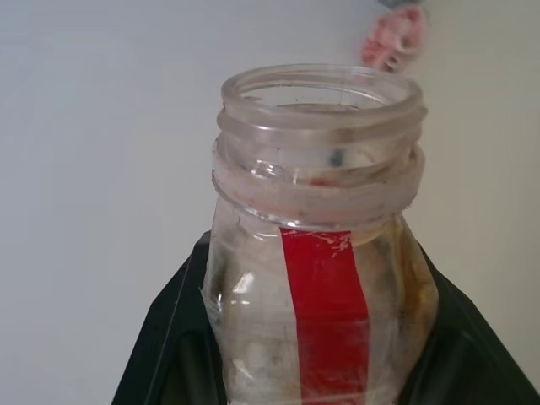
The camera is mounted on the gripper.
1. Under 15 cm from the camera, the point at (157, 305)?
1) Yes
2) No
1
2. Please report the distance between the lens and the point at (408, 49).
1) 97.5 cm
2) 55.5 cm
2
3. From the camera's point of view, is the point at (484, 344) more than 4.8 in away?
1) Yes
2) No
2
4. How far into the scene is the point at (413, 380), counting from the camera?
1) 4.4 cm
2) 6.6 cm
2
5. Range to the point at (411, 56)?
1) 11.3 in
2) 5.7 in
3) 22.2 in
3
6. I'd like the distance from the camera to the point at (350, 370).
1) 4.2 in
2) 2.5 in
2
